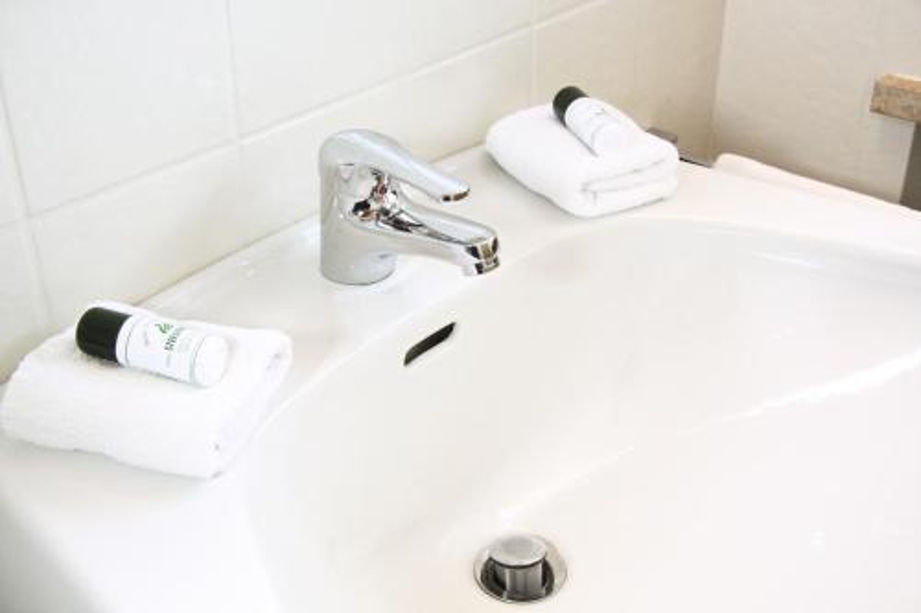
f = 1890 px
Q1. Tell me the distance from the viewpoint to the folded white towel at pixel (x=581, y=166). Use a full sentence.
A1. Measured from the camera, the folded white towel at pixel (x=581, y=166) is 4.7 ft away.

Q2. Is distance camera to the small toiletry bottle at pixel (x=153, y=345) smaller than 2 ft?
A2. no

Q3. Between the faucet lever handle at pixel (x=389, y=162) and the folded white towel at pixel (x=581, y=166), what's the distance? Use a full sentence.
A3. distance from the faucet lever handle at pixel (x=389, y=162) to the folded white towel at pixel (x=581, y=166) is roughly 0.7 ft

Q4. How far away from the viewer does the chrome drain cover at pixel (x=520, y=569) sit? Use a full sentence.
A4. The camera sees the chrome drain cover at pixel (x=520, y=569) at a depth of 4.4 ft.

Q5. What's the distance from my viewpoint to the chrome faucet at pixel (x=391, y=212)? Use a full sentence.
A5. The distance between the camera and the chrome faucet at pixel (x=391, y=212) comes out to 4.3 ft.

Q6. Is pixel (x=74, y=407) nearer to the point the photo was taken from than pixel (x=745, y=0)?
A6. yes

Q7. I'd like the distance from the camera to the faucet lever handle at pixel (x=389, y=162). Use a full sentence.
A7. From the look of it, the faucet lever handle at pixel (x=389, y=162) is 4.2 ft from the camera.

